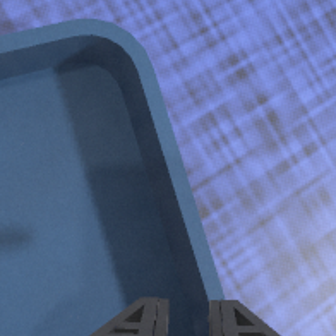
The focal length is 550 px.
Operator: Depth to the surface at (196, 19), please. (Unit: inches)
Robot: About 7.3 inches.
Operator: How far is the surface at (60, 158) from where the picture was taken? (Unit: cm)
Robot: About 16.8 centimetres.
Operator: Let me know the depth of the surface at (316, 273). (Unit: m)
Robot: About 0.188 metres.
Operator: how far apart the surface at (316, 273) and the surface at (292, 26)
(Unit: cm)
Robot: About 8.6 centimetres.
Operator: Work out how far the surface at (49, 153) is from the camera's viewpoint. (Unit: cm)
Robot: About 16.8 centimetres.
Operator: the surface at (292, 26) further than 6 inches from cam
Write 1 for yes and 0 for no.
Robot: 1
